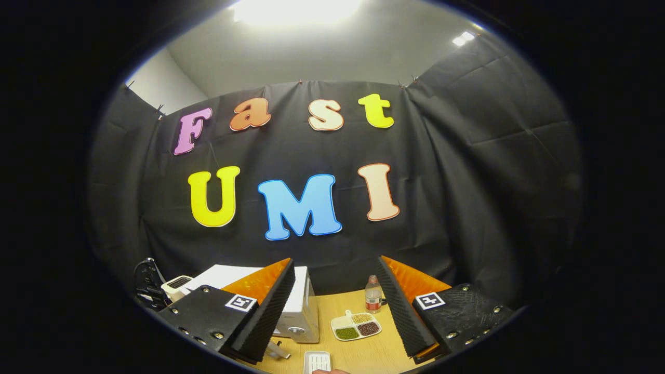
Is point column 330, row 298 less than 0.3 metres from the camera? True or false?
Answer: False.
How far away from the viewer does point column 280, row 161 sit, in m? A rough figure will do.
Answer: Approximately 0.70 metres.
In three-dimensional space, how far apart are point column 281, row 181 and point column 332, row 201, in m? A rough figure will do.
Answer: Approximately 0.24 metres.
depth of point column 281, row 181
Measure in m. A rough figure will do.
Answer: Approximately 0.70 metres.
